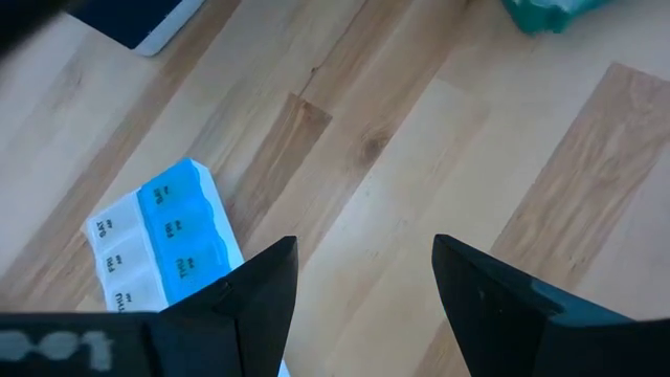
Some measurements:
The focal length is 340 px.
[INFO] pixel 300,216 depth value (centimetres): 23.1
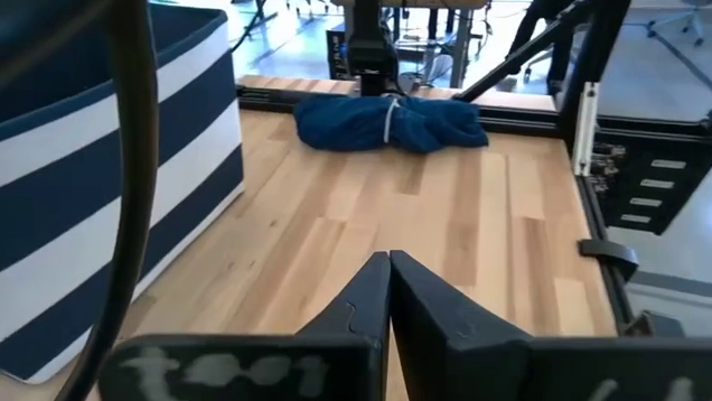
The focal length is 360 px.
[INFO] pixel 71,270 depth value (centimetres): 32.8
